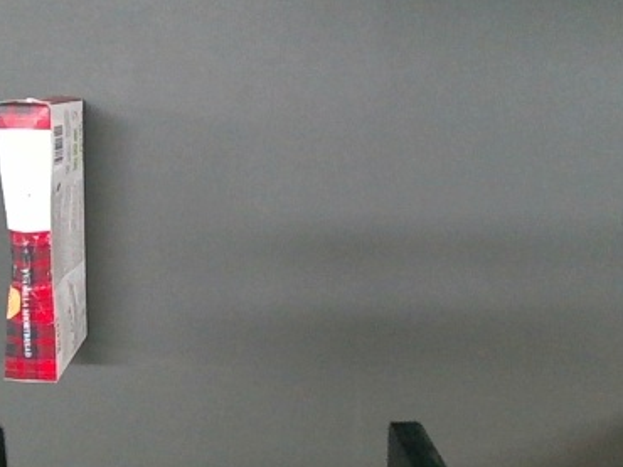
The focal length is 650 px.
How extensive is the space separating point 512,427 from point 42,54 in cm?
52.0

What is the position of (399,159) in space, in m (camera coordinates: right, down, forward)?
(0.072, -0.062, 0.551)

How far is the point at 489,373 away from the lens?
0.602 metres

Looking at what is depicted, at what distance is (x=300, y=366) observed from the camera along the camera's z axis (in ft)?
1.908

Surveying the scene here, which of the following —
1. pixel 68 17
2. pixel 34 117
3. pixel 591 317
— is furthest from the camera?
pixel 591 317

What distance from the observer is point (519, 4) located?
53.4cm

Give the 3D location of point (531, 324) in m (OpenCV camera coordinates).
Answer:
(0.191, 0.079, 0.597)

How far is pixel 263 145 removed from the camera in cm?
53.7

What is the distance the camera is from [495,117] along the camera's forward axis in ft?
1.812

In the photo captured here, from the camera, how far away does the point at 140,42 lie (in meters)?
0.507

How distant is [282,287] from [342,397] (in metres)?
0.116

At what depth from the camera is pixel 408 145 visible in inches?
21.64

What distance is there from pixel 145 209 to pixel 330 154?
161mm

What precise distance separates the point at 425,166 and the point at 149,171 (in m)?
0.229

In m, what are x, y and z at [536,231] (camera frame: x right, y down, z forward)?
(0.190, -0.002, 0.579)

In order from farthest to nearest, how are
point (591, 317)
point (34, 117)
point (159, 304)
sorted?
point (591, 317)
point (159, 304)
point (34, 117)

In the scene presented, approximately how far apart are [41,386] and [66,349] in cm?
10.4

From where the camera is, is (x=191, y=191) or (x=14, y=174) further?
(x=191, y=191)

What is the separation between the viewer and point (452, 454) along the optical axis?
62.8cm

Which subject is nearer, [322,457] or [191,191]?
[191,191]

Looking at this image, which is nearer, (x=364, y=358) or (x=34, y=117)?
(x=34, y=117)

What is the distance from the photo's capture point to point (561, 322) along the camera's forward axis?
0.600m

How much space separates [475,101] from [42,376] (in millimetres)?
402
